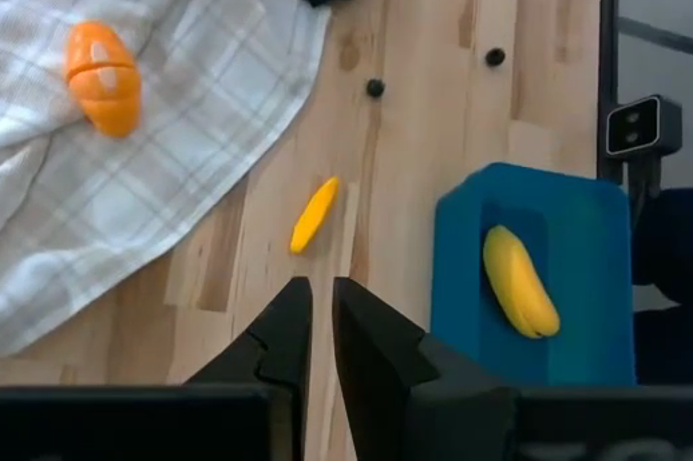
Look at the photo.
Which vertical direction in the frame gets the white cloth at pixel column 20, row 209 over to the banana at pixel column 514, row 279? -> down
which way does the banana need to move to get to the white cloth at pixel column 20, row 209? left or right? -> left
Is the banana thinner than 6 cm across? Yes or no? -> Yes.
